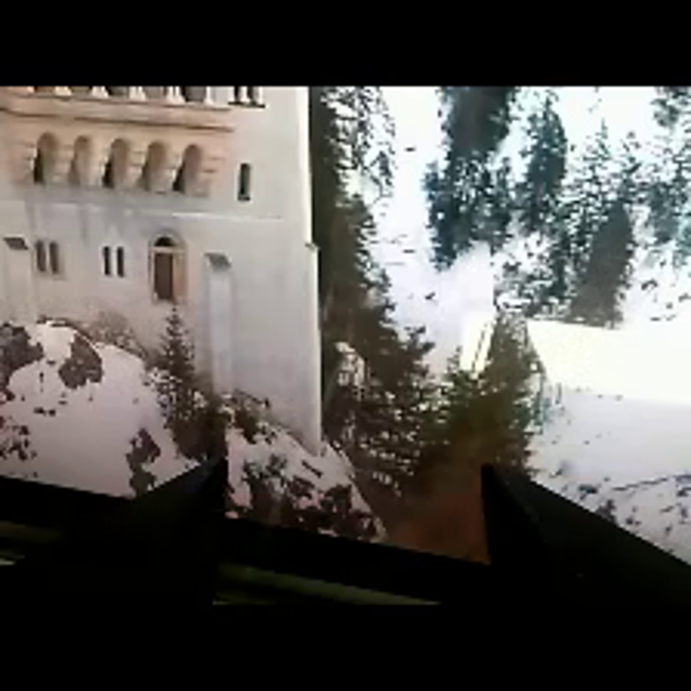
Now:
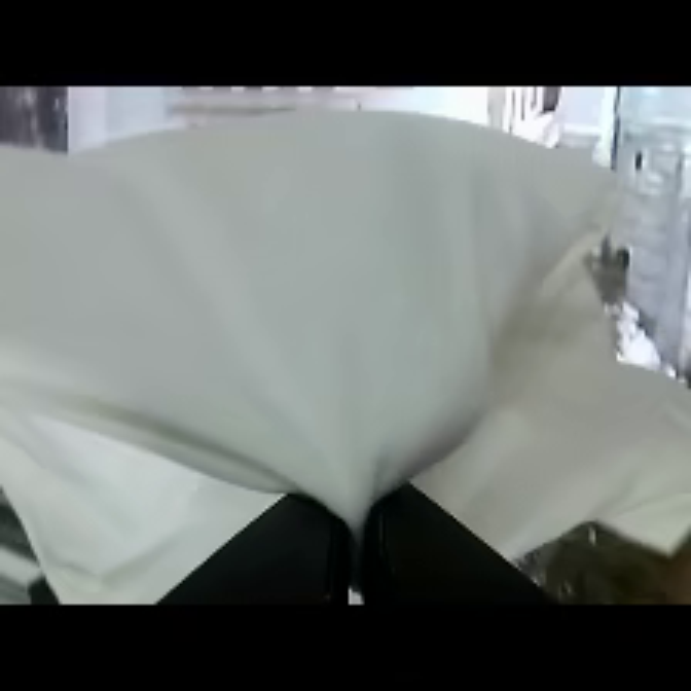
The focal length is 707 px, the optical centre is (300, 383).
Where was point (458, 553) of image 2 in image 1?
on the gripper
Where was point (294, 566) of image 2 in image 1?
on the gripper
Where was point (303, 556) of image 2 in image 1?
on the gripper
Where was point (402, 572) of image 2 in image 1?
on the gripper
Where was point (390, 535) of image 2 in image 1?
on the gripper
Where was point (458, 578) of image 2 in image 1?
on the gripper
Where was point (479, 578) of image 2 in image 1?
on the gripper
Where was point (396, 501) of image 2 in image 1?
on the gripper
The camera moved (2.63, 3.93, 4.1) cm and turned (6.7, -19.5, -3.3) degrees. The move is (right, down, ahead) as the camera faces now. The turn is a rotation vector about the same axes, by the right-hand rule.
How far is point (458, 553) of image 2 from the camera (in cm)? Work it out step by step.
In image 1: it moves with the camera, so can't triangulate
Depth: about 12.0 cm
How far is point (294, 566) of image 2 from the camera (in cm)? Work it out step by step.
In image 1: it moves with the camera, so can't triangulate
Depth: about 11.4 cm
